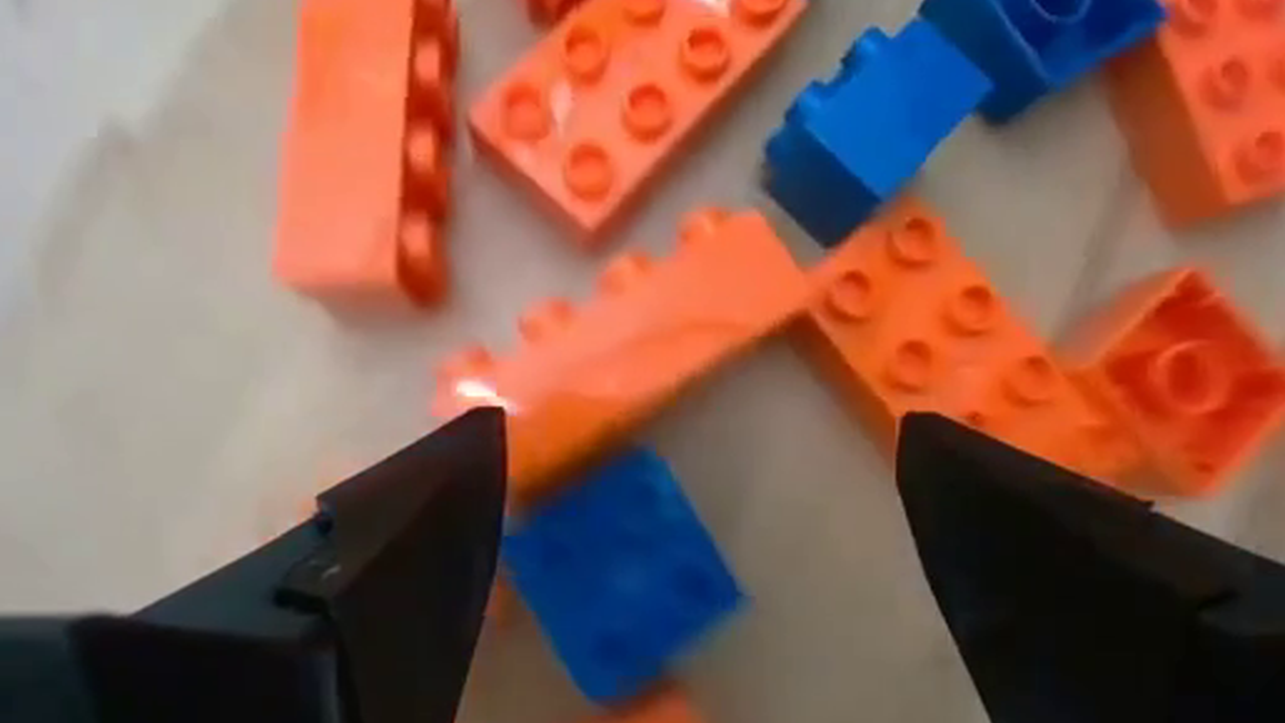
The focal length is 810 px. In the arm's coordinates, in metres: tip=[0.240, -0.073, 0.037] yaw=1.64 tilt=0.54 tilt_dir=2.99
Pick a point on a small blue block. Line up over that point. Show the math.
Small blue block: pixel (620, 572)
Going straight down, the gripper lands at: (659, 457)
Error right in the image ≈ -0.006 m
Error up in the image ≈ -0.020 m
Image right, in the arm's axes = (cos(yaw), sin(yaw)) = (cos(1.64), sin(1.64)) = (-0.069, 0.998)
Image up, in the arm's axes = (-sin(yaw), cos(yaw)) = (-0.998, -0.069)
Move = error right × image right + error up × image up = -0.006 × (-0.069, 0.998) + (-0.020) × (-0.998, -0.069) = (0.020, -0.005) m
New position = tip + move = (0.240, -0.073) + (0.020, -0.005) = (0.260, -0.078) m
Length of the move = √(0.020² + (-0.005)²) = 0.021 m
Already lined up (within 0.02 m)? 0.021 ≥ 0.02, so no
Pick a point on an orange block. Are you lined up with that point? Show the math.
Orange block: pixel (592, 110)
Going straight down, the gripper lands at: (659, 457)
Error right in the image ≈ -0.012 m
Error up in the image ≈ 0.064 m
Image right, in the arm's axes = (cos(yaw), sin(yaw)) = (cos(1.64), sin(1.64)) = (-0.069, 0.998)
Image up, in the arm's axes = (-sin(yaw), cos(yaw)) = (-0.998, -0.069)
Move = error right × image right + error up × image up = -0.012 × (-0.069, 0.998) + 0.064 × (-0.998, -0.069) = (-0.063, -0.016) m
New position = tip + move = (0.240, -0.073) + (-0.063, -0.016) = (0.177, -0.089) m
Length of the move = √((-0.063)² + (-0.016)²) = 0.065 m
Lined up (within 0.02 m)? 0.065 ≥ 0.02, so no
